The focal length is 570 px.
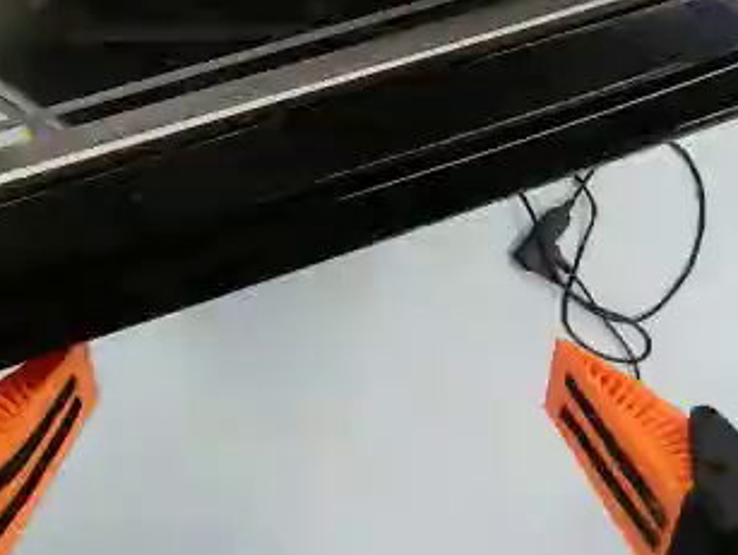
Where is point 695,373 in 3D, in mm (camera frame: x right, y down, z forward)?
(591, 172, 1119)

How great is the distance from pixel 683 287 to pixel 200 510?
924mm

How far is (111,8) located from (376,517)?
84.7 cm

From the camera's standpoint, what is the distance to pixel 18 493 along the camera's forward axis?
134 mm

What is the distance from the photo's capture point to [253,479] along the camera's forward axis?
92.9cm

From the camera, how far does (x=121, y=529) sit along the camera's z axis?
881 millimetres

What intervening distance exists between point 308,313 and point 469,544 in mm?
482

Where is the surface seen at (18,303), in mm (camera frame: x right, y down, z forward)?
(-91, 7, 142)

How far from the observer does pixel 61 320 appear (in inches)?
5.83

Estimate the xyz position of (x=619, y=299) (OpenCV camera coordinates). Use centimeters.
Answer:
(44.1, 3.6, 107.4)

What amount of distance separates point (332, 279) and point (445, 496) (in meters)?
0.41

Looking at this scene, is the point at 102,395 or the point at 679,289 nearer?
the point at 102,395

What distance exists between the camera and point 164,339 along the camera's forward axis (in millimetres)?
884

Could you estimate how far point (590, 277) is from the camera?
1058 millimetres

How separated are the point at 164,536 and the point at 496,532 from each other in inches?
21.68

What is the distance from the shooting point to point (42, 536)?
85.4 cm

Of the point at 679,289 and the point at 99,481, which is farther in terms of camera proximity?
the point at 679,289

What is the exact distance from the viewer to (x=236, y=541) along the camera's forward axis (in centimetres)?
92.6

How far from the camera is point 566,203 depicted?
3.391ft

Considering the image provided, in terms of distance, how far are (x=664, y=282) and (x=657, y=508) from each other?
1.07 meters
